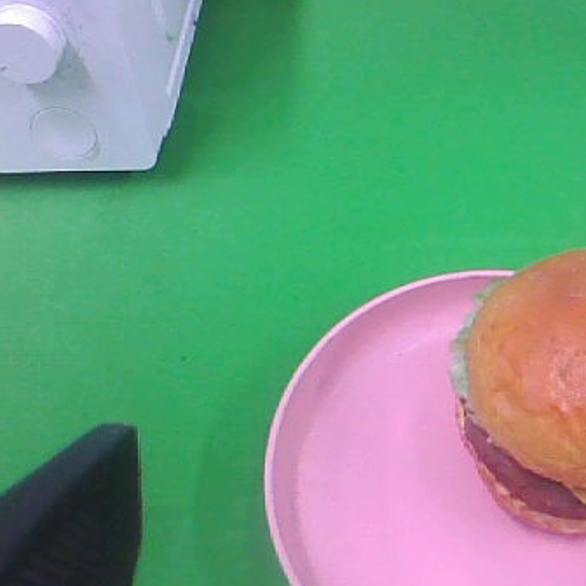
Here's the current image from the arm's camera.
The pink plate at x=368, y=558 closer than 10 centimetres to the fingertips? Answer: no
